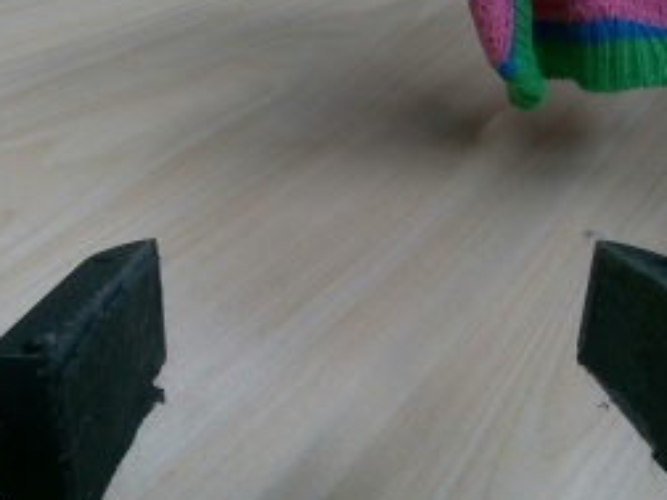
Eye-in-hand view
1. From where the camera sits, does the surface at (522, 133) lie nearer than the surface at (594, 466)?
Options: Yes | No
No
2. In this picture, how far from the camera is the surface at (663, 160)?
Options: 26 centimeters | 53 centimeters
26 centimeters
3. Camera distance of the surface at (395, 458)?
Options: 7 centimeters | 15 centimeters
15 centimeters
4. I want to know how far the surface at (136, 22) is from the surface at (663, 160).
Options: 12 centimeters | 25 centimeters | 6 centimeters
25 centimeters
5. Say the depth of the surface at (483, 120).
Options: 49 centimeters | 25 centimeters
25 centimeters
